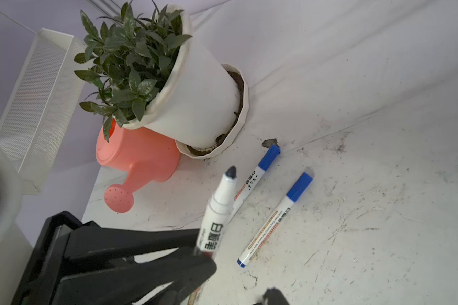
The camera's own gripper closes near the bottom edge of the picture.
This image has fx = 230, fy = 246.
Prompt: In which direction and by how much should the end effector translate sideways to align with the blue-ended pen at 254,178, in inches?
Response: 1.7 in to the right.

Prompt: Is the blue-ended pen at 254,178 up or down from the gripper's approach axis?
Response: The gripper should go down.

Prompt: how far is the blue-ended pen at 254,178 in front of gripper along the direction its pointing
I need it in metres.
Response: About 0.214 m, forward only.

